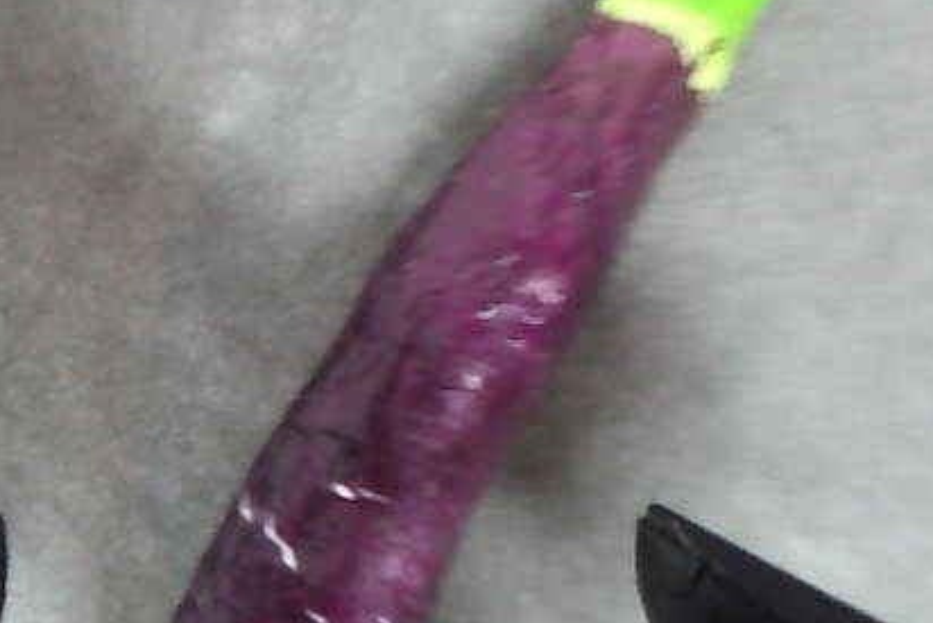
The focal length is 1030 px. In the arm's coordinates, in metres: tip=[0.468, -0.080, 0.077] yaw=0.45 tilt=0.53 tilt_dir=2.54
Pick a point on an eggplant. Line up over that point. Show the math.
Eggplant: at (435, 413)
Going straight down, the gripper lands at: (376, 525)
Offset right in the picture ≈ 0.009 m
Offset up in the picture ≈ 0.017 m
Picture right, in the arm's axes = (cos(yaw), sin(yaw)) = (cos(0.45), sin(0.45)) = (0.900, 0.435)
Picture up, in the arm's axes = (-sin(yaw), cos(yaw)) = (-0.435, 0.900)
Move = offset right × picture right + offset up × picture up = 0.009 × (0.900, 0.435) + 0.017 × (-0.435, 0.900) = (0.001, 0.019) m
New position = tip + move = (0.468, -0.080) + (0.001, 0.019) = (0.469, -0.061) m
Distance to move = √(0.001² + 0.019²) = 0.019 m
Lined up before moving (within 0.02 m)? 0.019 < 0.02, so yes
